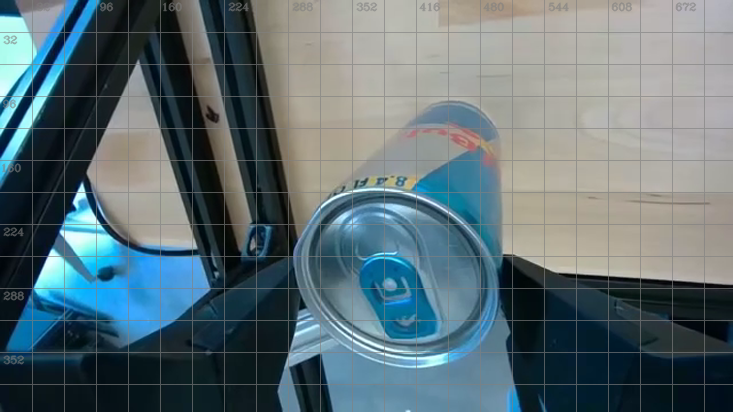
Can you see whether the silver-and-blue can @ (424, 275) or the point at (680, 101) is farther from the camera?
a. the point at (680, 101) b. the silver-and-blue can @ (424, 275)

a.

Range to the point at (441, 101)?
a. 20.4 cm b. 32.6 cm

a.

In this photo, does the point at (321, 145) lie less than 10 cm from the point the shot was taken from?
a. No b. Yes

a.

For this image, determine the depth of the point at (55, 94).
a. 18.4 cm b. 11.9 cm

b.

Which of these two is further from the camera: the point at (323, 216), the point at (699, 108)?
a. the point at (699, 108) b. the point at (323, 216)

a.

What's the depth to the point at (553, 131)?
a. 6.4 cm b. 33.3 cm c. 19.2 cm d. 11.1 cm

c.

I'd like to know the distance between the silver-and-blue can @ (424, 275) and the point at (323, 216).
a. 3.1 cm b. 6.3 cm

a.

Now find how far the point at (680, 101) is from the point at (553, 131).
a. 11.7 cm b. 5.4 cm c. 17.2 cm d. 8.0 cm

b.

